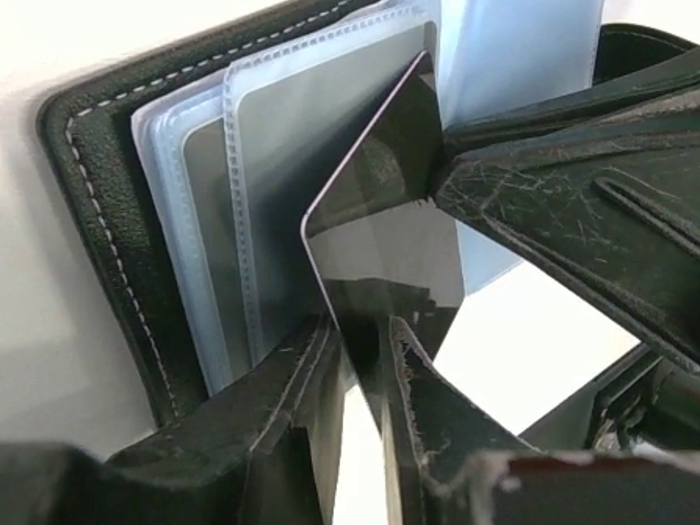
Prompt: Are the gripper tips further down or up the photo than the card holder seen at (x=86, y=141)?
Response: Down.

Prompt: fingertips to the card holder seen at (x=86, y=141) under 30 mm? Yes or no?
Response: No.

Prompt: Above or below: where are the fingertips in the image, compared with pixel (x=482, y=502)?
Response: Above.

